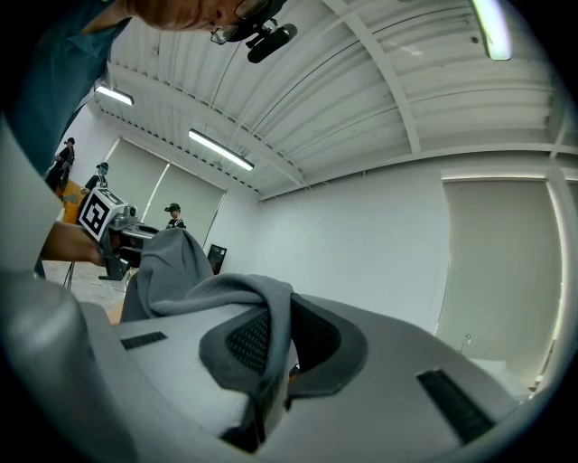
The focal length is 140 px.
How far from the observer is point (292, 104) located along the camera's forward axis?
124.5cm

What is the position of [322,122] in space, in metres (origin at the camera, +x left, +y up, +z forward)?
(-0.384, 1.283, 1.382)

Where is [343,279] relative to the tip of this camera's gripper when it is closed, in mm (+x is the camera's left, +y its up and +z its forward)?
(-621, -554, 1369)

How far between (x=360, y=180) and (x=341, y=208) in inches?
19.33

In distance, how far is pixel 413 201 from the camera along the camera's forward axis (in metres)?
1.14

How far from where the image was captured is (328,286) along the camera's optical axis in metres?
1.59

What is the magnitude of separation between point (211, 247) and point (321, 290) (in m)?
2.55

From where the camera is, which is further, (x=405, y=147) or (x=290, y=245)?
(x=290, y=245)

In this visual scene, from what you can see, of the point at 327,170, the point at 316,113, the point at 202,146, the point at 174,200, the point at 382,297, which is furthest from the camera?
the point at 174,200

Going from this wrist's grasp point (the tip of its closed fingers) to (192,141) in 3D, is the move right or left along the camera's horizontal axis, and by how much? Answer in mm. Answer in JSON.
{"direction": "left", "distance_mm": 2090}

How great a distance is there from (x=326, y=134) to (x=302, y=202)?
1.29 m

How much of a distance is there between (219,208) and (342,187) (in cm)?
302.7

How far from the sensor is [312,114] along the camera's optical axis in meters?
1.31

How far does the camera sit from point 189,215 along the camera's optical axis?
3.00 metres

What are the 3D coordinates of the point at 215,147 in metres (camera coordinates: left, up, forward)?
(1.166, 1.234, 1.748)

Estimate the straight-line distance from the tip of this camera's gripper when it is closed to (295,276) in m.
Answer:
2.06

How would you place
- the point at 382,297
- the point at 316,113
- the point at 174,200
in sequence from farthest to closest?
1. the point at 174,200
2. the point at 316,113
3. the point at 382,297

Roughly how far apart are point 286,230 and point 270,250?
58.6 centimetres

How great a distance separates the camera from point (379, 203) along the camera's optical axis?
4.717ft

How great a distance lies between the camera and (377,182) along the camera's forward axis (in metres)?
1.53

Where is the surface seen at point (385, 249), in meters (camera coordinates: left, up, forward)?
(-0.976, -0.218, 1.237)

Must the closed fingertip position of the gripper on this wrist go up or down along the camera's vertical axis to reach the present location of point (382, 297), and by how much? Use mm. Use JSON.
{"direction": "down", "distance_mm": 626}

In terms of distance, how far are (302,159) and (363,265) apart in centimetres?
186.1

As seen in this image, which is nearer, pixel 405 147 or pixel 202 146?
pixel 405 147

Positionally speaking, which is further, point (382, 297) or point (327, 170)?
point (327, 170)

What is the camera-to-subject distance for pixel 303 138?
5.636 ft

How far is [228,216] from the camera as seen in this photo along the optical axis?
349.2 centimetres
